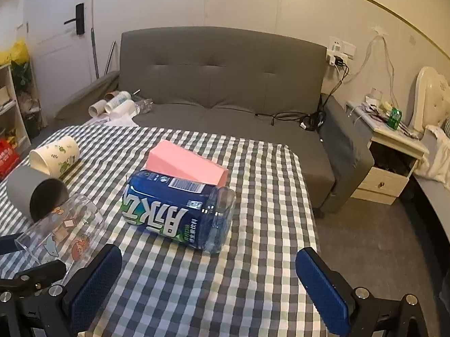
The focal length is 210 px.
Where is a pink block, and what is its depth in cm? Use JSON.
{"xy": [169, 159], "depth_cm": 25.4}
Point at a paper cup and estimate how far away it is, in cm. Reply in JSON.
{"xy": [54, 158], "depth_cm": 26.2}
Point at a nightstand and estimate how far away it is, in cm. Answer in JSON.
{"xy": [388, 150], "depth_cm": 82.1}
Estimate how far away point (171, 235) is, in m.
0.199
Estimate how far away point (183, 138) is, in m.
0.401
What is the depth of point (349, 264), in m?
0.727
